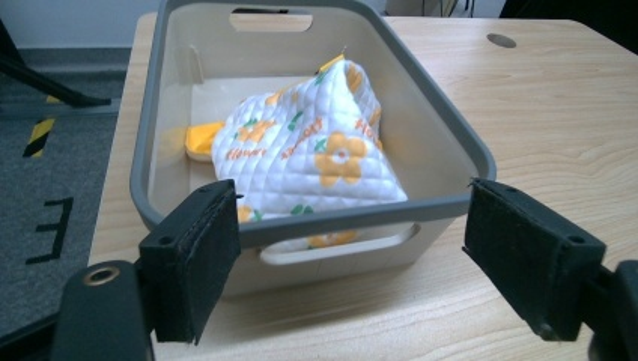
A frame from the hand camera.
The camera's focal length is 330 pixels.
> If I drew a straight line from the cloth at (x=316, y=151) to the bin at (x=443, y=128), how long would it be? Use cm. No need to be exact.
10 centimetres
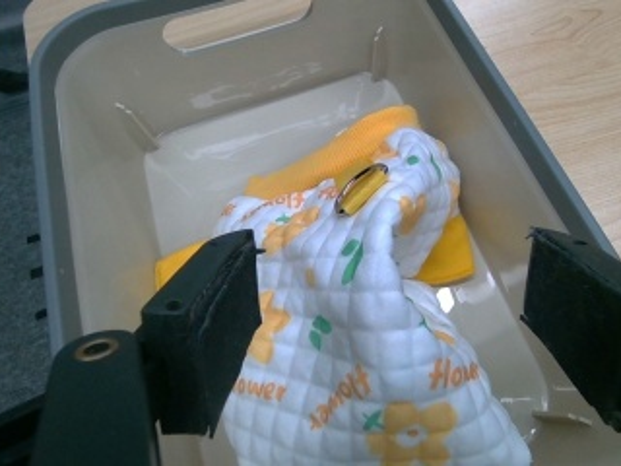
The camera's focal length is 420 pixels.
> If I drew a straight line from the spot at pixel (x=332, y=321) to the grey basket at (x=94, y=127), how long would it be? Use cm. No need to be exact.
17 centimetres
